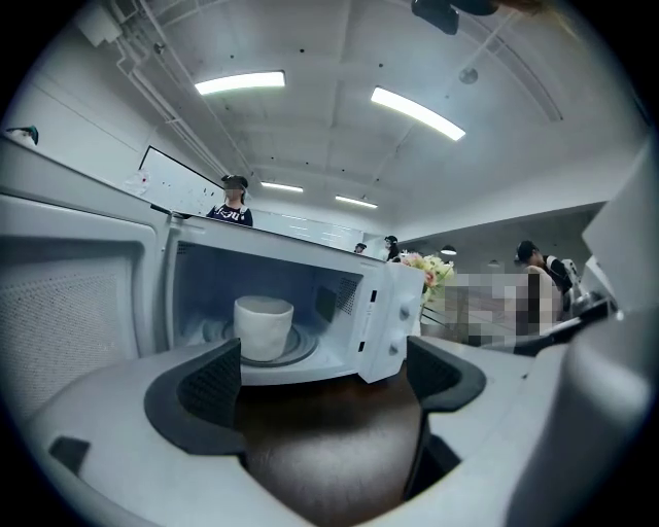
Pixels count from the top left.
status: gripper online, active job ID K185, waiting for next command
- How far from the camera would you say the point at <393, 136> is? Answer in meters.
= 2.54
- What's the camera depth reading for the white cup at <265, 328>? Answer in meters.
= 0.21
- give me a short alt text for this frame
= Gripper in front of an open white microwave with a white cup inside.
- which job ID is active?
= K185
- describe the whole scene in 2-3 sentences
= A gripper with dark pads on its jaws faces a white microwave whose door is open, with a white cup on the turntable inside. Behind it are a few people in dark caps, some flowers and a whiteboard on the wall. The ceiling is white with long light fixtures, and part of the right side is pixelated.
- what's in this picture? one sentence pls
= A fisheye view past a gripper's jaws shows an open white microwave with a white cup inside, in a bright room with people in the background.
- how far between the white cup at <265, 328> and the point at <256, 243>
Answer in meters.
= 0.13
